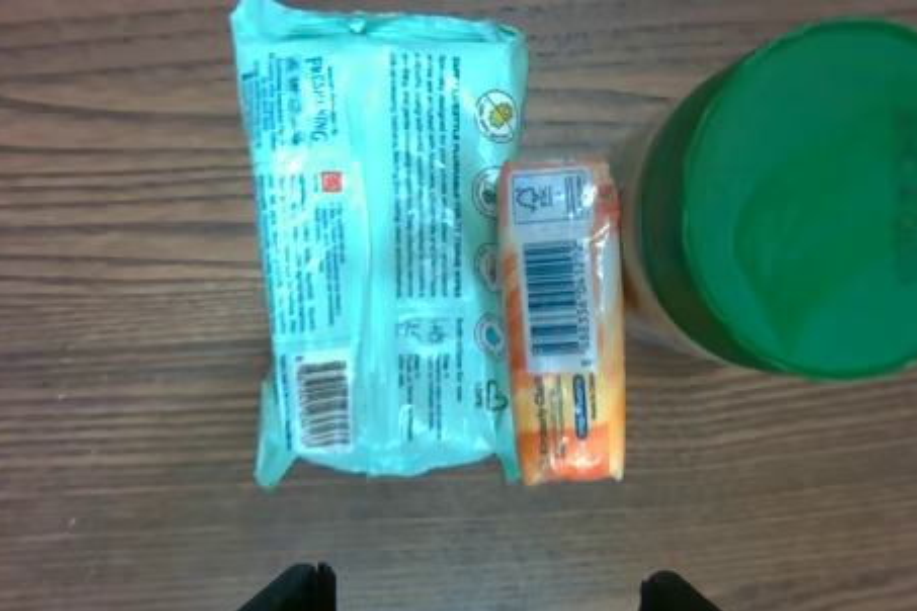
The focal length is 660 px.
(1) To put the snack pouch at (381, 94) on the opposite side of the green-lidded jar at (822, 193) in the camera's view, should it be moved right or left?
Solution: right
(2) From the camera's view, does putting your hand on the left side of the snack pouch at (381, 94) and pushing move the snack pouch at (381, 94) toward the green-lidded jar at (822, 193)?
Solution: yes
